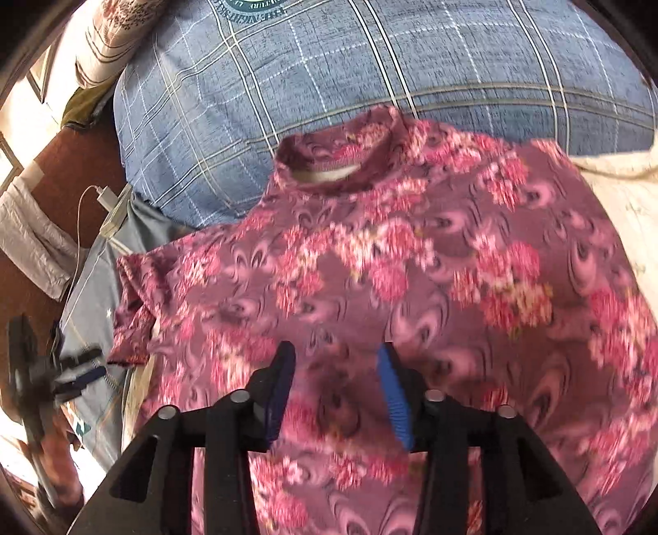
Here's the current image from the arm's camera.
| point <288, 287> camera range | 18.6 cm. |
| point-to-point distance point <445, 258>–the blue plaid pillow seen at <370, 66> | 19.5 cm. |
| the blue plaid pillow seen at <370, 66> camera range | 17.3 cm. |
| point <445, 258> depth estimate | 13.7 cm. |
| point <543, 226> distance from lens | 10.5 cm. |
| sensor-to-point <316, 148> distance | 23.9 cm. |
| viewer distance to point <442, 336> | 11.8 cm. |
